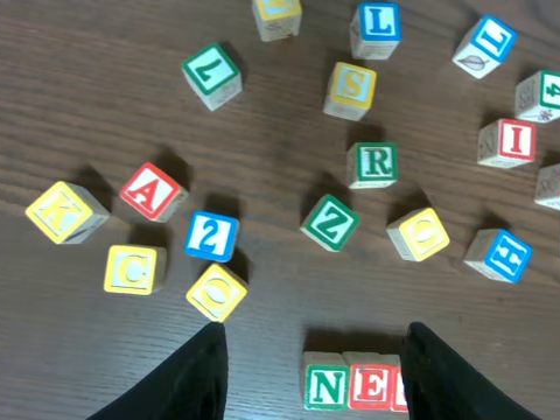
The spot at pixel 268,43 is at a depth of 0.301 meters.
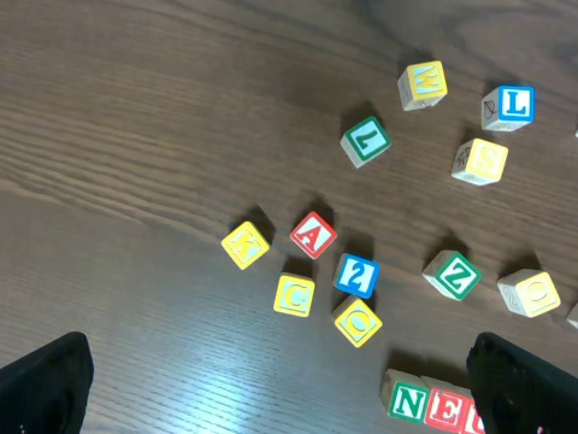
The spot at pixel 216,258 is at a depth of 0.355 meters.
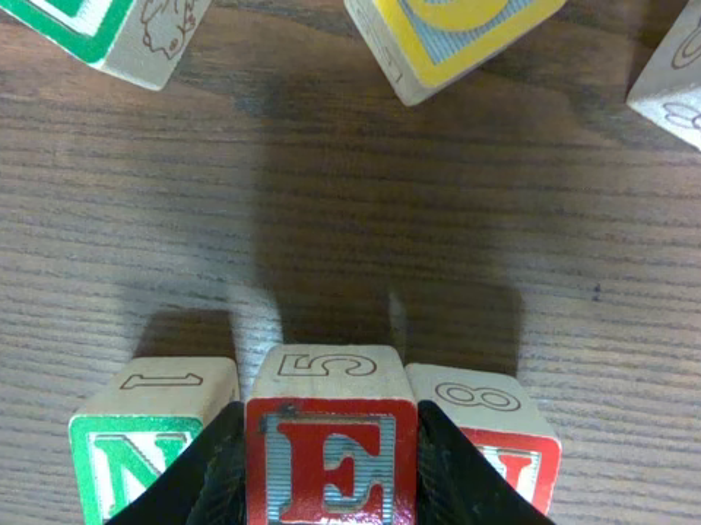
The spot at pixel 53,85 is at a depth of 0.110 meters.
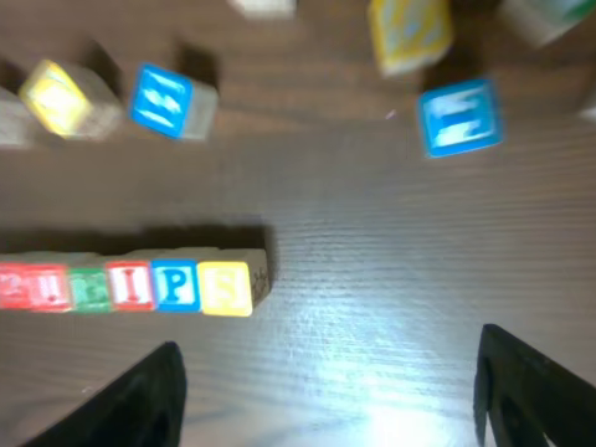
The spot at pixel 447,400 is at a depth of 0.233 meters.
